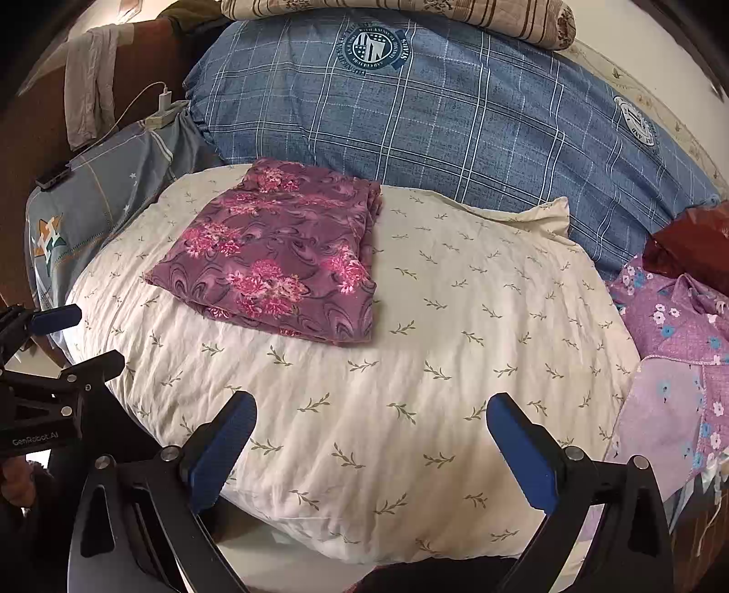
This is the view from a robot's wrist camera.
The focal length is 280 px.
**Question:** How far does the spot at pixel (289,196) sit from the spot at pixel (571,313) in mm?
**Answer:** Around 395 millimeters

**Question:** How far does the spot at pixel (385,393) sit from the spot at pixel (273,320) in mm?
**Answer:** Around 107 millimeters

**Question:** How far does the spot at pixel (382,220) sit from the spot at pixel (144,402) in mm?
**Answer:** Around 371 millimeters

